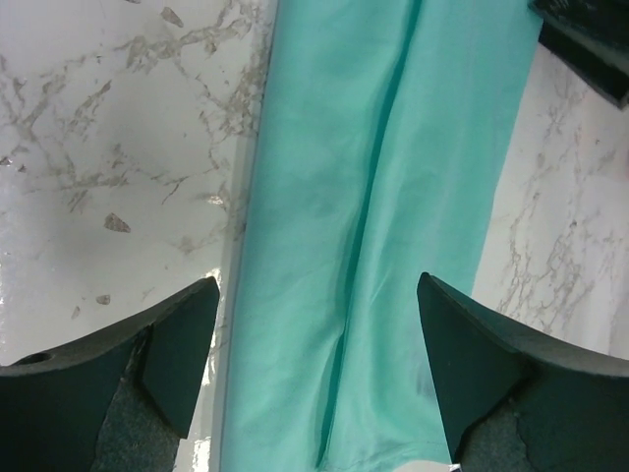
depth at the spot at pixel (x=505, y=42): 10in
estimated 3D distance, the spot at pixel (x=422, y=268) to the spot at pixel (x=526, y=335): 7in
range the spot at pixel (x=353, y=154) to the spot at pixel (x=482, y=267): 6in
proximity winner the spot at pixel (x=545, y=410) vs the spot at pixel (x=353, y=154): The spot at pixel (x=545, y=410)
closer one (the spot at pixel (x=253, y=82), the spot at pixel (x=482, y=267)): The spot at pixel (x=253, y=82)
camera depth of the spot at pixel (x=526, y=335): 3in
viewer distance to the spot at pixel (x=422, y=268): 10in
